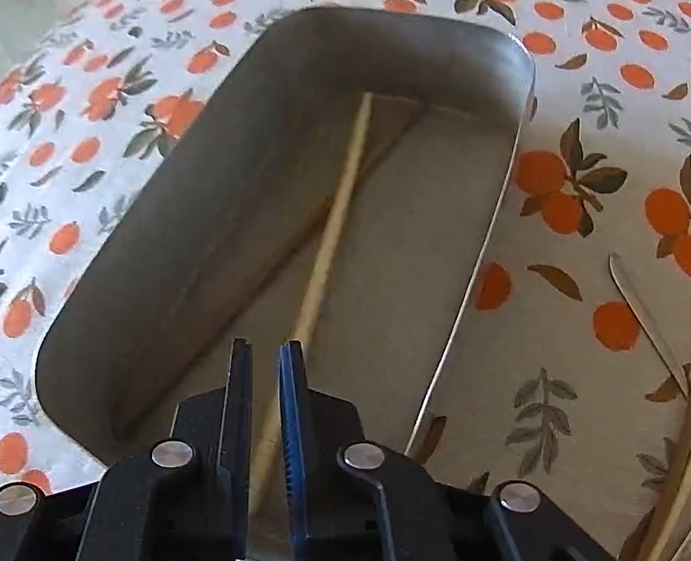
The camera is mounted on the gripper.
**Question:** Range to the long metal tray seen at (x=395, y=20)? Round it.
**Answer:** 20 cm.

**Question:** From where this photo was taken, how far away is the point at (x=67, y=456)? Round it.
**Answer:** 18 cm.

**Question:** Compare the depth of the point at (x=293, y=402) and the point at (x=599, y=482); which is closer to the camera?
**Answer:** The point at (x=293, y=402).

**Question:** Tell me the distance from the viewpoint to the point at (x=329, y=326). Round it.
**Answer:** 19 cm.

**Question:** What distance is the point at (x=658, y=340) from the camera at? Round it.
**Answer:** 17 cm.

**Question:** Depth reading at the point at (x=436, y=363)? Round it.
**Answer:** 18 cm.

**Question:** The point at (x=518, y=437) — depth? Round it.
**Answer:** 16 cm.

